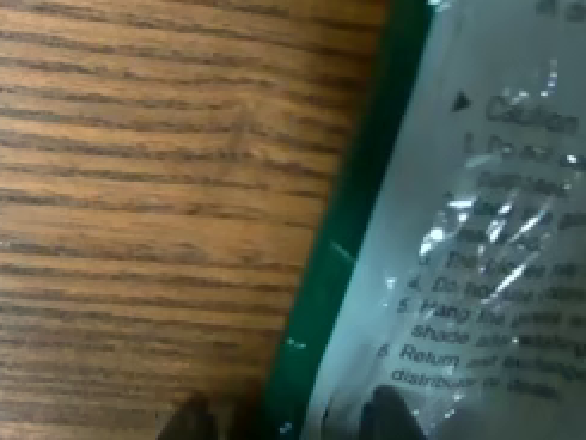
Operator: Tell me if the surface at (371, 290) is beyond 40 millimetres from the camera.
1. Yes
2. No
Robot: 1.
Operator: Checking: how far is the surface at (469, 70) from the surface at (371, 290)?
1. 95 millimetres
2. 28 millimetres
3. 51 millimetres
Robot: 2.
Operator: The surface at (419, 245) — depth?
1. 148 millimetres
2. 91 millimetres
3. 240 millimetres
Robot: 2.
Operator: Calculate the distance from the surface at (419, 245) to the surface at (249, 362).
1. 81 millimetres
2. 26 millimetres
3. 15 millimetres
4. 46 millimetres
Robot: 2.
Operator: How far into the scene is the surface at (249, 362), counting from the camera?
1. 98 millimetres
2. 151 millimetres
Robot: 1.
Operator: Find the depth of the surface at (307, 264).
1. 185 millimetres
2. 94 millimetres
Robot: 2.
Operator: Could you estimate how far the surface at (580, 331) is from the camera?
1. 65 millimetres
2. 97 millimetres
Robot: 2.
